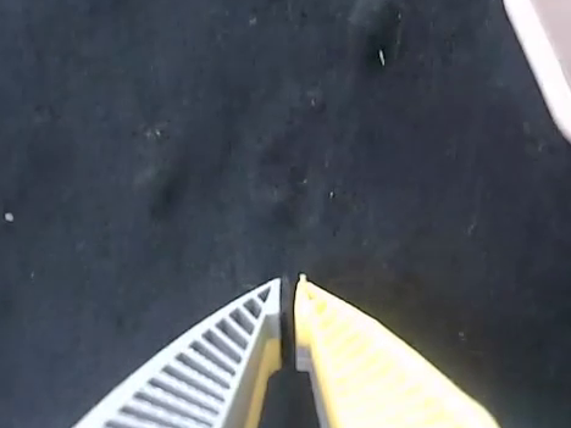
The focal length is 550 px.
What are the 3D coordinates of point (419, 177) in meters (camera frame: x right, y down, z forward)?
(0.040, -0.011, 0.163)

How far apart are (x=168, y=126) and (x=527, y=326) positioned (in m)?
0.119

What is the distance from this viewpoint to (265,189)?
0.164m

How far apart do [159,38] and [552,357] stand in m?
0.149

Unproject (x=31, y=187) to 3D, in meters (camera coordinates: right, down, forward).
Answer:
(-0.075, -0.008, 0.168)

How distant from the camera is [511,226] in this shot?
15.9cm

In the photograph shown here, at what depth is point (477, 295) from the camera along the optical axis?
0.508 ft

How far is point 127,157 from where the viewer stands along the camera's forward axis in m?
0.168

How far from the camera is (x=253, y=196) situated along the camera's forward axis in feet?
0.535

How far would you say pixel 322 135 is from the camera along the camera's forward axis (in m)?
0.166

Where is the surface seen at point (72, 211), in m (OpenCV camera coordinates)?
(-0.062, -0.001, 0.166)

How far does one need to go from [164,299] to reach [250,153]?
49 millimetres

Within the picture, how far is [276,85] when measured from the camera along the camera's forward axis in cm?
17.0

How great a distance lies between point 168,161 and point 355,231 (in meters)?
0.059

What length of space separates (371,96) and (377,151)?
0.057ft

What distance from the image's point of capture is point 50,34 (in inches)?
6.93

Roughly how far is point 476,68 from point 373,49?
32mm

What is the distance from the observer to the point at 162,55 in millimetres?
173
